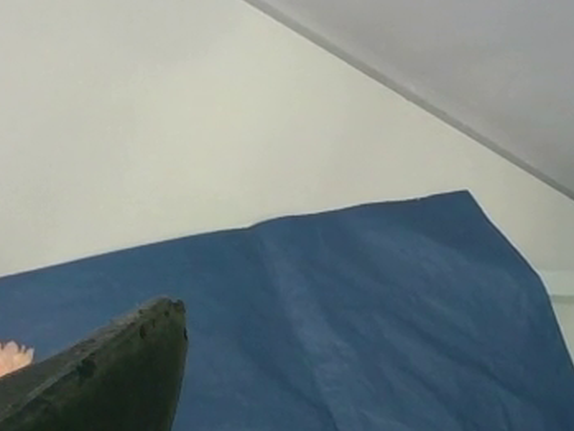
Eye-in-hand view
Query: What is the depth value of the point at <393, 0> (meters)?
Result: 0.747 m
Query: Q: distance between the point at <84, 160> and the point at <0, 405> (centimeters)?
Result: 52.0 cm
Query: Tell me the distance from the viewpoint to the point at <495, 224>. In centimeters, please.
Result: 74.2 cm
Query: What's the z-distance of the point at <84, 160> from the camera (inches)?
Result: 23.4 in
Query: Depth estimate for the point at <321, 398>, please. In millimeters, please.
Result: 559 mm
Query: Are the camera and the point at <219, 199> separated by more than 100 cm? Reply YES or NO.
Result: NO
